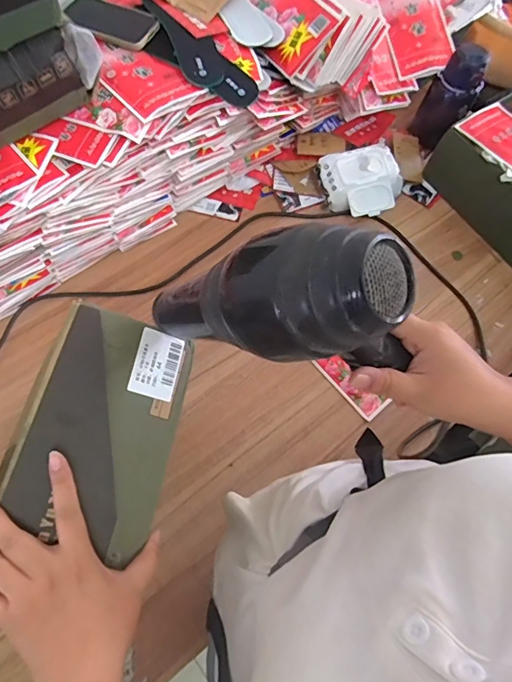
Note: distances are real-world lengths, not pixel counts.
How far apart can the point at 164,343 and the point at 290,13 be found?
630 mm

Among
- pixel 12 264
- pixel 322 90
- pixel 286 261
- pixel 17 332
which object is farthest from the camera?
pixel 322 90

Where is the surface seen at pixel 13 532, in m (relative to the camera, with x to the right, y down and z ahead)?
(-0.180, 0.141, 0.318)

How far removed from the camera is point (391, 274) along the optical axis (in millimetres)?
237

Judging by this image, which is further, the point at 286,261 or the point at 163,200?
the point at 163,200

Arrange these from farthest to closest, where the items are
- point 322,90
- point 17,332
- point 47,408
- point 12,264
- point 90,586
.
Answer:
point 322,90 → point 17,332 → point 12,264 → point 47,408 → point 90,586

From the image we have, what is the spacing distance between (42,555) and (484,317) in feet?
2.527

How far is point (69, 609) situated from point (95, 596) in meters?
0.019

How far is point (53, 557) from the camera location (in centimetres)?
32.4

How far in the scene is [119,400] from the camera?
0.399 m

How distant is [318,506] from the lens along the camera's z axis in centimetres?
41.2

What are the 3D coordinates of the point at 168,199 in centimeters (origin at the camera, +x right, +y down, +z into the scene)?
(-16.4, -26.3, 78.7)

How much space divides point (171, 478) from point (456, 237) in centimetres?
70.6

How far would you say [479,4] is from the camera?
925 millimetres

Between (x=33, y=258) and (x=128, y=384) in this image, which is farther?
(x=33, y=258)

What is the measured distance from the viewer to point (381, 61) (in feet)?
2.684

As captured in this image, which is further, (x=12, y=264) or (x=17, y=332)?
(x=17, y=332)

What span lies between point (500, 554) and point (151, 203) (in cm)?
71.7

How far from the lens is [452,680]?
191 mm

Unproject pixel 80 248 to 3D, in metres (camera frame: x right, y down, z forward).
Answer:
(-0.302, -0.160, 0.726)

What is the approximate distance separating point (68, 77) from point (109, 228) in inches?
9.38

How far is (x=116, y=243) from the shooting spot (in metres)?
0.772

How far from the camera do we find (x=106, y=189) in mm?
662
